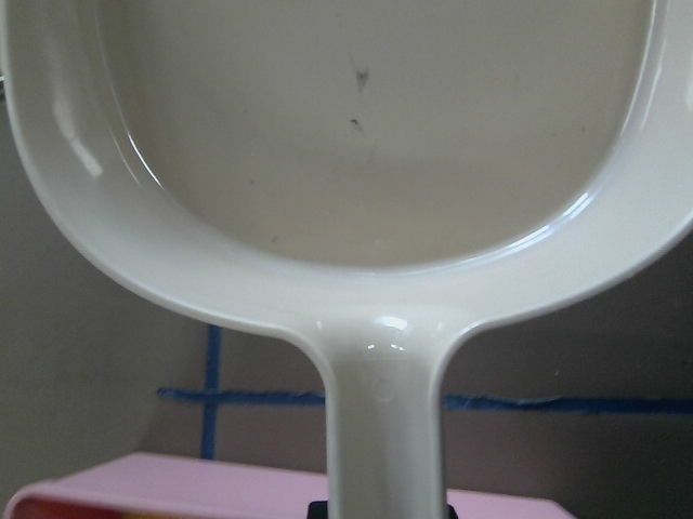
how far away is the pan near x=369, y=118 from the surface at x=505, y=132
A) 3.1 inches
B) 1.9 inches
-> B
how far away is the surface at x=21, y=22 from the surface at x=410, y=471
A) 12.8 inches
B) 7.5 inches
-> B
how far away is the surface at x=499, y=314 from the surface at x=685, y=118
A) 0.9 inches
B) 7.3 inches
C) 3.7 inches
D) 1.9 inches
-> C
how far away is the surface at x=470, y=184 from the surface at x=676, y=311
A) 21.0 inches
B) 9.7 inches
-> B
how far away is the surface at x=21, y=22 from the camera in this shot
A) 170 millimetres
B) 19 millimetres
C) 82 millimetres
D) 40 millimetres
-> A
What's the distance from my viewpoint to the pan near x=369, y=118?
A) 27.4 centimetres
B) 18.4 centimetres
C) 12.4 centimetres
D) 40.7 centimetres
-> B
